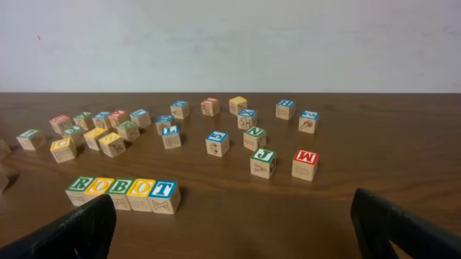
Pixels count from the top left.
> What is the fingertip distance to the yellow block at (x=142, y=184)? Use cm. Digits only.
24.6
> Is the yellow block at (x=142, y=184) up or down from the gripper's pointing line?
down
